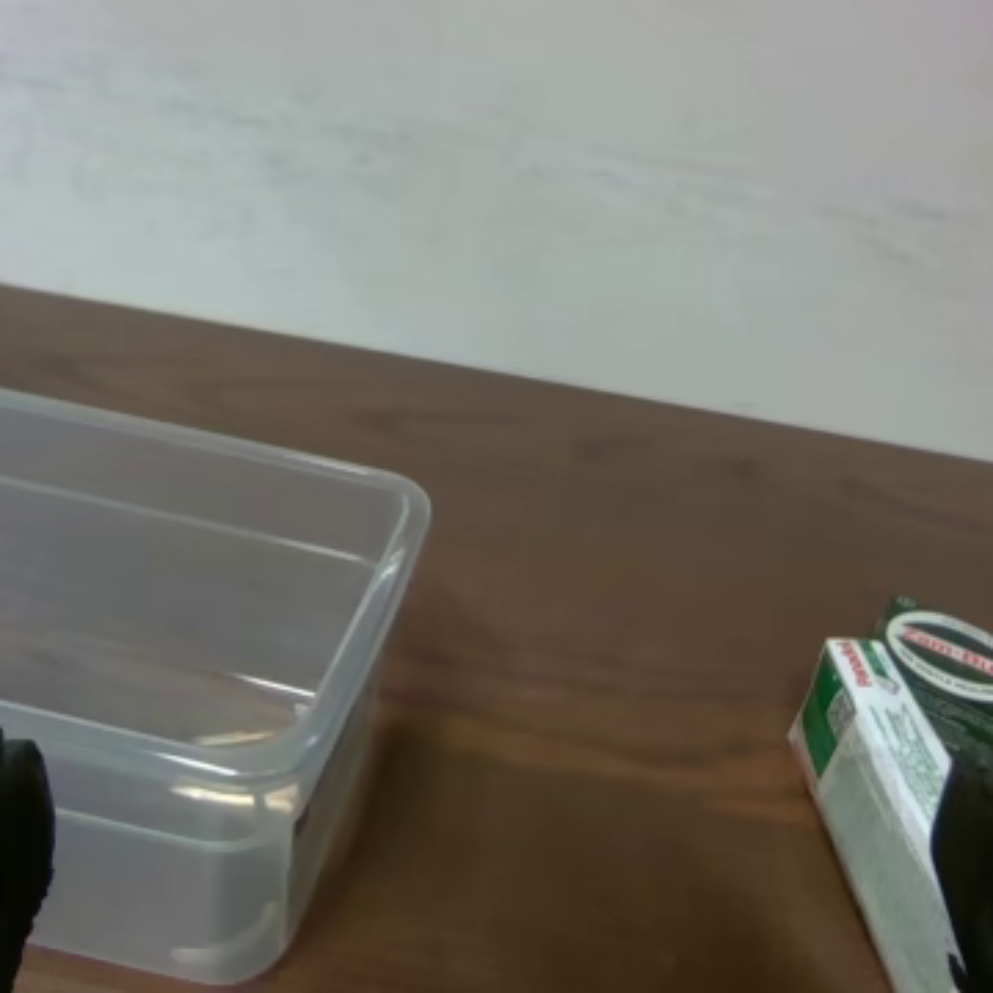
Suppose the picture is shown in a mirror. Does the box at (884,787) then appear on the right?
no
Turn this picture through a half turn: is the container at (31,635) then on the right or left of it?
right
